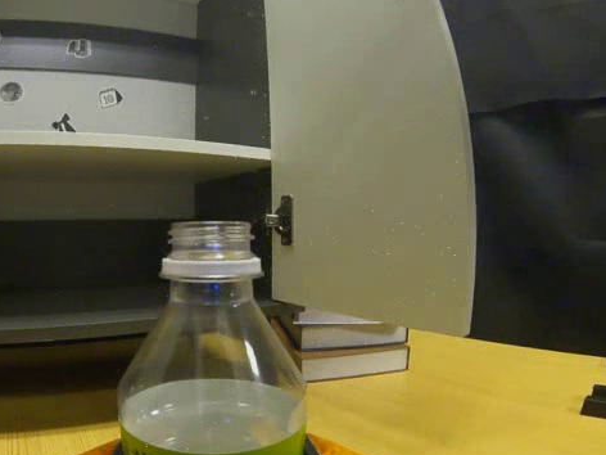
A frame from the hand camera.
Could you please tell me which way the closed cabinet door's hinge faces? The cabinet door is actually open.
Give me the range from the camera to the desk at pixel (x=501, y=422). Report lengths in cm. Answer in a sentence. The range from the camera to the desk at pixel (x=501, y=422) is 36.5 cm.
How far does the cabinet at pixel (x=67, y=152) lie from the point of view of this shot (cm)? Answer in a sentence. Seen from the camera, the cabinet at pixel (x=67, y=152) lies at a depth of 34.6 cm.
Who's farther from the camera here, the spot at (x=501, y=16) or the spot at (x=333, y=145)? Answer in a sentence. Of the spot at (x=501, y=16) and the spot at (x=333, y=145), the one with the larger depth is the spot at (x=501, y=16).
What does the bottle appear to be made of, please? Clear plastic
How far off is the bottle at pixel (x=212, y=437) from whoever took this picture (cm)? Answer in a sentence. The camera sees the bottle at pixel (x=212, y=437) at a depth of 8.9 cm.
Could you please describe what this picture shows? An uncapped clear bottle with liquid in it is in the foreground, with an open cabinet and some stacked books behind it on a wooden surface.
